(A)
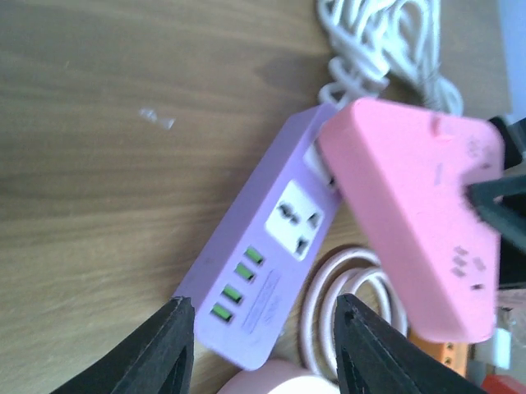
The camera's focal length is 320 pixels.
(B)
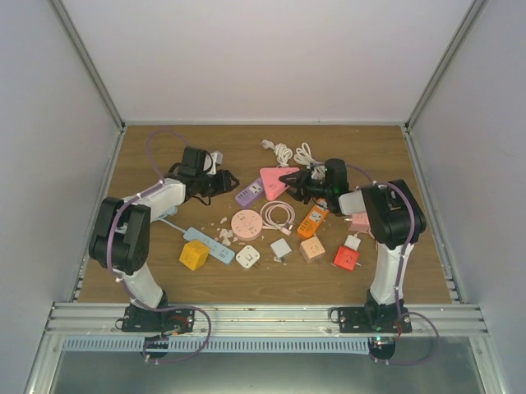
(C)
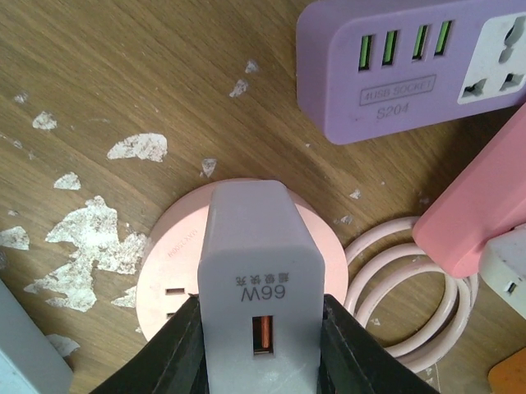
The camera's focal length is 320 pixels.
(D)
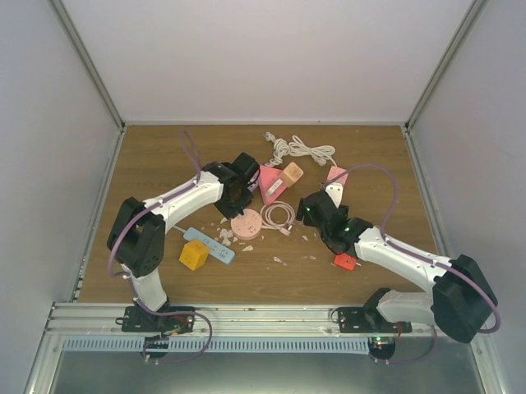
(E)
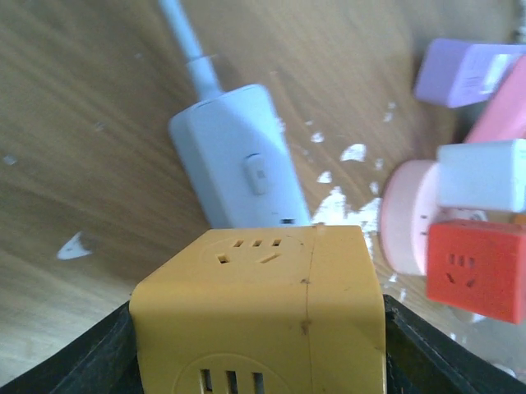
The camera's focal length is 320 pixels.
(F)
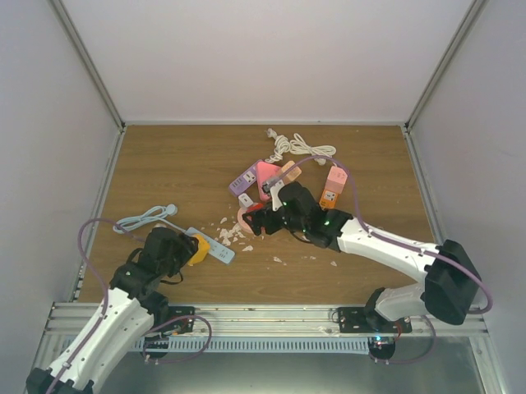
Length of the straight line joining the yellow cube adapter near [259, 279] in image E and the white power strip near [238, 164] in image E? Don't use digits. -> Seven centimetres
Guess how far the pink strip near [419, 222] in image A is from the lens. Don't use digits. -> Sixteen centimetres
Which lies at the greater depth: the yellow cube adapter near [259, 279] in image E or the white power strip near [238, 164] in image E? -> The white power strip
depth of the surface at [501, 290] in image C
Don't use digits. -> Thirteen centimetres
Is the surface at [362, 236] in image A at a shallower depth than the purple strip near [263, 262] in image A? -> No
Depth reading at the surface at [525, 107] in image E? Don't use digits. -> Twenty-nine centimetres
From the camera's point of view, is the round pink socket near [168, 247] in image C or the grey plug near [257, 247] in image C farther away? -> The round pink socket
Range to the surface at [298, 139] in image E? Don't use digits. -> Twenty centimetres
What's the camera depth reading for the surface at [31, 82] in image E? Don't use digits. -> Twelve centimetres
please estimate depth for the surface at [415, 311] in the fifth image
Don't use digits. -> Thirty centimetres
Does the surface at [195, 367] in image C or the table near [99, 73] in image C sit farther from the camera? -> The table near [99, 73] in image C
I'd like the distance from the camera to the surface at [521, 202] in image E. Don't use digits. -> Twenty-two centimetres
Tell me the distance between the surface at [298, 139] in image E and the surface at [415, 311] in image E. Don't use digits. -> Twenty-one centimetres
